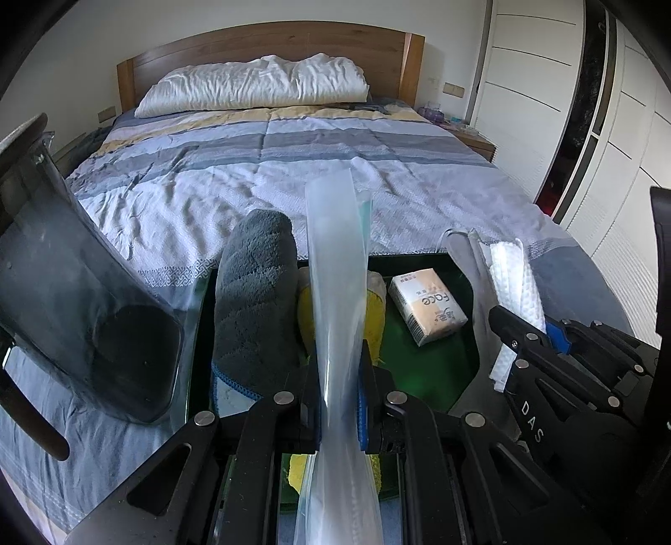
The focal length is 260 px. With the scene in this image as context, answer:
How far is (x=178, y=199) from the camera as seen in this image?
14.93 inches

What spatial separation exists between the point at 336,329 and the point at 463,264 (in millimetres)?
205

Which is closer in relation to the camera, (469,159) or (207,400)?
(207,400)

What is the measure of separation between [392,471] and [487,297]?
0.182m

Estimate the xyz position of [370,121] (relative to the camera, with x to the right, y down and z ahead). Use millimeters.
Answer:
(116, -595, 810)

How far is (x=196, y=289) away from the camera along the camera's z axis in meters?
0.259

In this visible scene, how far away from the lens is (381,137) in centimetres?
67.7

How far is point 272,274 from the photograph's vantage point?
187mm

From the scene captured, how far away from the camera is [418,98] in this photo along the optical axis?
134.7cm

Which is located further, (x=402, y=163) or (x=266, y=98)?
(x=266, y=98)

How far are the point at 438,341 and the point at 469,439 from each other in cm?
19.9

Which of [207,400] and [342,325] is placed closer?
[342,325]

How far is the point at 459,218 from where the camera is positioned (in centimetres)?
39.7

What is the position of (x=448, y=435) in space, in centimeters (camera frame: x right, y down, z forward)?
(3.4, 4.6, 6.4)

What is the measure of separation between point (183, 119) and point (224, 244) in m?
1.032

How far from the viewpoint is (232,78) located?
779mm

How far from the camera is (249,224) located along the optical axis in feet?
0.671
